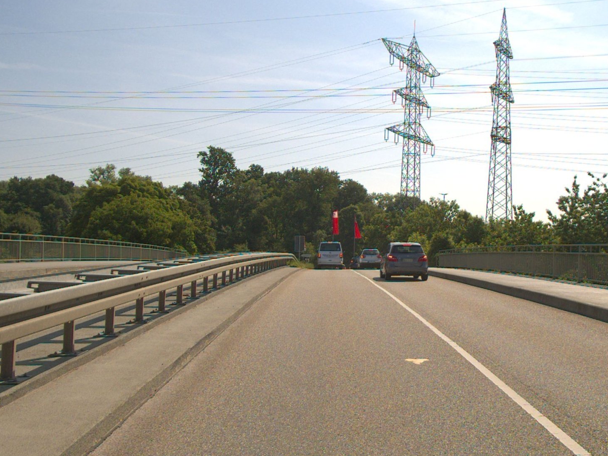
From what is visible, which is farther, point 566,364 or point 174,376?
point 566,364

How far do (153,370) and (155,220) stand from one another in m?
54.8

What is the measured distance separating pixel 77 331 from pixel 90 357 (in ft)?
5.82

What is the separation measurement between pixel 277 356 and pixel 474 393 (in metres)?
2.77

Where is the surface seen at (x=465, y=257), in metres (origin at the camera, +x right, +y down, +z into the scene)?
(9.79, 1.69, 40.56)

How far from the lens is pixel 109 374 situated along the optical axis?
21.6 feet

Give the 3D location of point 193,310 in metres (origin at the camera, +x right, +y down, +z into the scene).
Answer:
(-1.95, 1.40, 12.10)

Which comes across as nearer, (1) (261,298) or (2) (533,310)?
(2) (533,310)

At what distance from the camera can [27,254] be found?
3157 cm

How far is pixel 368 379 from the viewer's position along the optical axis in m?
7.21

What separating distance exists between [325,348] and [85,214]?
223 ft

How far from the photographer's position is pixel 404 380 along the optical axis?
23.3ft

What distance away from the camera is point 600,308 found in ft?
42.7

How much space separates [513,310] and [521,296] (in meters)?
3.99

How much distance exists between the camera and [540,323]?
470 inches

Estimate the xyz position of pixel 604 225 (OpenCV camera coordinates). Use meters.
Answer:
(18.39, -0.13, 40.55)

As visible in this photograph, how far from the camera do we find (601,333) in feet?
35.4

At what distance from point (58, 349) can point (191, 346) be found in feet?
5.30

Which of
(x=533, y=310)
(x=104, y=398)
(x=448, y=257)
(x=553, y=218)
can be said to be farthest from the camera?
(x=448, y=257)

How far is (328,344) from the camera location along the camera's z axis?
31.1 ft

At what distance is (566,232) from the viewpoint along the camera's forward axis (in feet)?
128

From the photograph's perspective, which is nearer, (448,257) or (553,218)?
(553,218)

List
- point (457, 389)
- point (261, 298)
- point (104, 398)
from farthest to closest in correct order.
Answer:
point (261, 298) > point (457, 389) > point (104, 398)
